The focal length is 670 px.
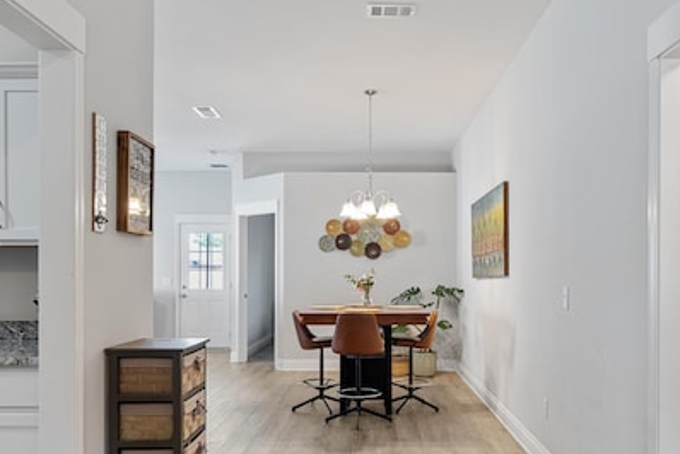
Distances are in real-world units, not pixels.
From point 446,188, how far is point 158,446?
20.2 feet

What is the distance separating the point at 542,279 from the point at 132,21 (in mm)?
2707

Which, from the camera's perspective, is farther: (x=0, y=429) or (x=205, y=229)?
(x=205, y=229)

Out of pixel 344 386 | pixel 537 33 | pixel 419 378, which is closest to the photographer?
pixel 537 33

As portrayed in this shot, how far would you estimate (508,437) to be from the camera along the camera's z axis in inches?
187

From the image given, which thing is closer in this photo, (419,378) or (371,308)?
(371,308)

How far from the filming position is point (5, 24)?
7.78 ft

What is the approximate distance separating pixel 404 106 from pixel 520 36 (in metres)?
2.07

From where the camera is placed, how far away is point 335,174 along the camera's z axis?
848cm

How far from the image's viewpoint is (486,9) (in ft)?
13.6

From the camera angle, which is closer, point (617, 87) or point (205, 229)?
point (617, 87)

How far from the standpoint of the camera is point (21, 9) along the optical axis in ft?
7.37

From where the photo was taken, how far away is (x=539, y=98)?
14.1 feet

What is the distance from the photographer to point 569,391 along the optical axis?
3505 mm

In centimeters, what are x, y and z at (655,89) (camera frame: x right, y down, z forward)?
(119, -52, 248)

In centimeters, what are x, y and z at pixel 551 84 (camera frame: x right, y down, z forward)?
(127, -86, 401)

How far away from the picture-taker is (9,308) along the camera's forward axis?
3.10m

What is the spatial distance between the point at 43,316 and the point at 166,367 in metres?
0.51

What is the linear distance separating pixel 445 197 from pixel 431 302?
4.37 ft

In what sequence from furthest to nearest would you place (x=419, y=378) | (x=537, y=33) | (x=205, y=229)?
(x=205, y=229)
(x=419, y=378)
(x=537, y=33)

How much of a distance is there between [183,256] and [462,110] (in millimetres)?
5543

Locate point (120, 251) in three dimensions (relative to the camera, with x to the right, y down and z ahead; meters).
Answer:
(-0.95, 0.11, 2.99)

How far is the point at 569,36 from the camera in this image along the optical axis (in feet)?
12.0
